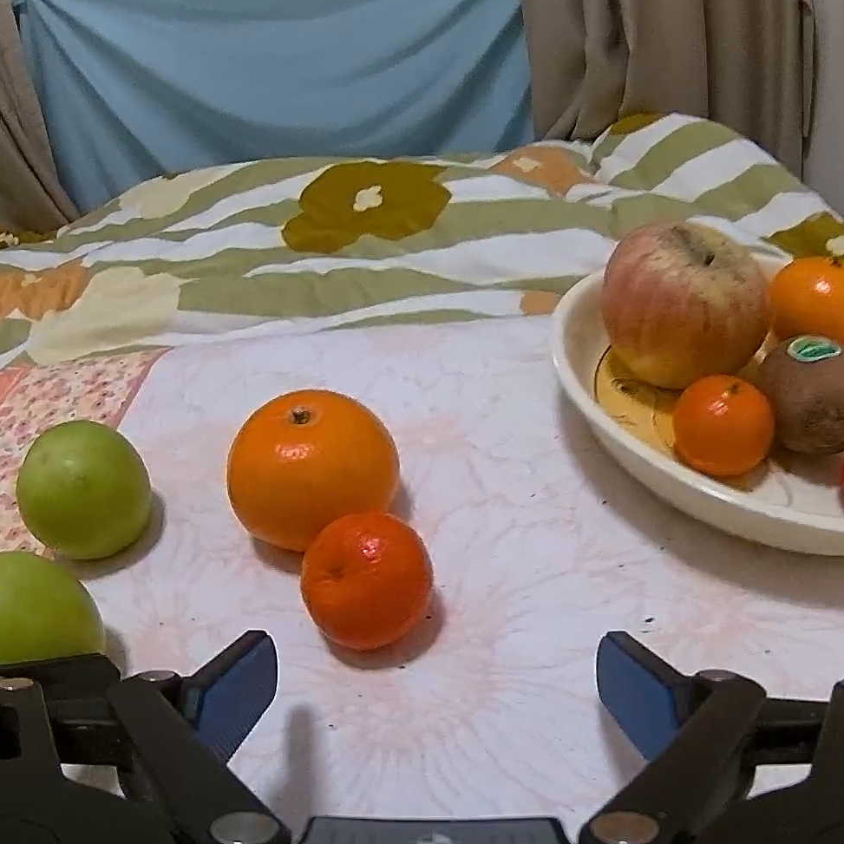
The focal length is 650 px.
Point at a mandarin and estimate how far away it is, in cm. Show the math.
Location: (314, 458)
Opposite edges: (231, 505), (384, 425)
Size in pixels = sqrt((384 - 231)^2 + (505 - 425)^2) = 173 px
True size ≈ 5.7 cm
Depth = focal length * true size / size in pixels = 650 * 5.7 / 173 = 21.4 cm
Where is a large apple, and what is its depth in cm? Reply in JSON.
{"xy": [684, 297], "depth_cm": 21.4}
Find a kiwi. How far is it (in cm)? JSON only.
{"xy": [820, 387], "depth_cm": 19.6}
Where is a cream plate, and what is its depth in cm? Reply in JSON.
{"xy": [820, 524], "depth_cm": 16.0}
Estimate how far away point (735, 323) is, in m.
0.22
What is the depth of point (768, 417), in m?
0.20
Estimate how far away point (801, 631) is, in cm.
17.4
